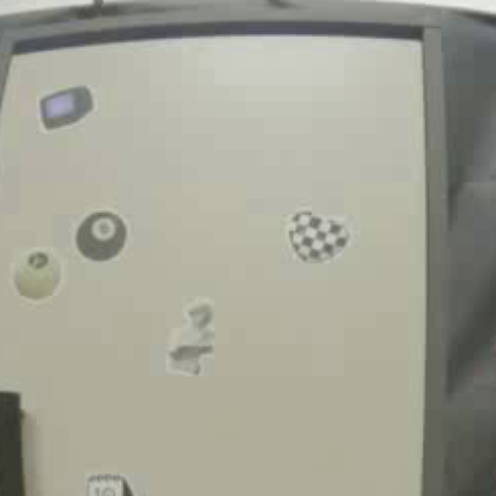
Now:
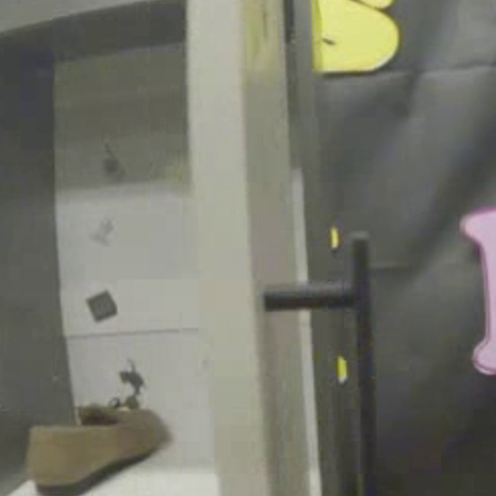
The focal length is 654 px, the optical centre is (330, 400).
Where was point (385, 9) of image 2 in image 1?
[433, 110]
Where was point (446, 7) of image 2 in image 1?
[491, 112]
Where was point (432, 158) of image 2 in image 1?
[470, 274]
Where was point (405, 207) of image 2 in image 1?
[443, 323]
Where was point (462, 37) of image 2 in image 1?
out of view
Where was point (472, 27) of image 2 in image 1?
out of view
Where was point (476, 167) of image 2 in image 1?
out of view
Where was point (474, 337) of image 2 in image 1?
out of view
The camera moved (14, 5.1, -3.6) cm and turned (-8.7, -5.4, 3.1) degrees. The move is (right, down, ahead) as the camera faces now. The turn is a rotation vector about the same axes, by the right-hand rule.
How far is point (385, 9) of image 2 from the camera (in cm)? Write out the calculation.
Same point in image 1: (433, 110)
Lens distortion: too large to triangulate
Depth by eye ≈ 95.8 cm
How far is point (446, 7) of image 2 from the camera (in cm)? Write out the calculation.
Same point in image 1: (491, 112)
Lens distortion: too large to triangulate
Depth by eye ≈ 95.1 cm
